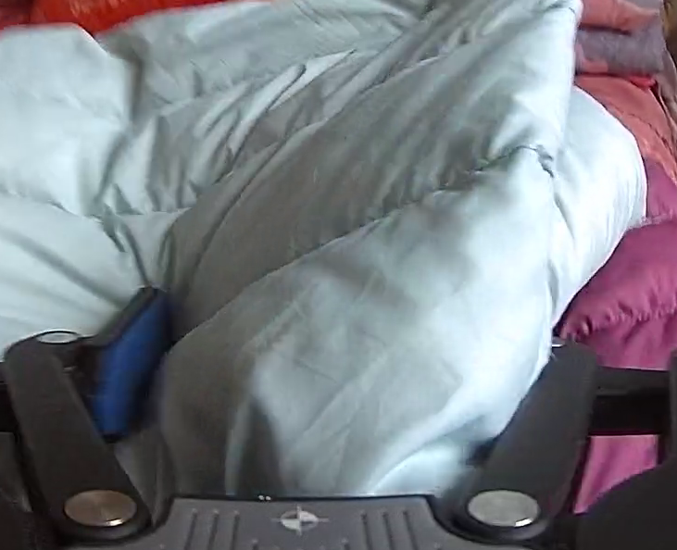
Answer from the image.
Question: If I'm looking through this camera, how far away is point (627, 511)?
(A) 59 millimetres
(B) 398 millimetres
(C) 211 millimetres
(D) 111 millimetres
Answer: A

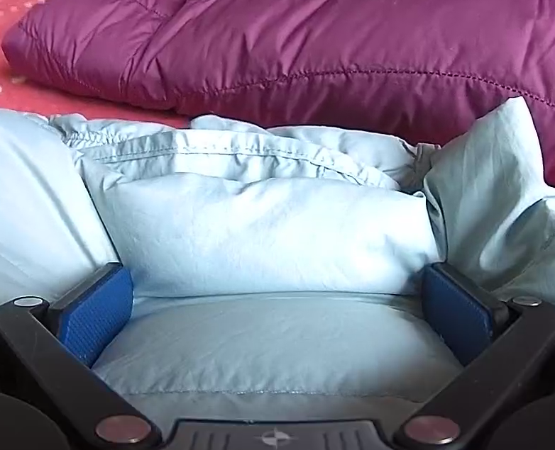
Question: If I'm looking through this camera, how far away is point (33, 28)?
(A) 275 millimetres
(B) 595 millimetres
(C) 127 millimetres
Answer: A

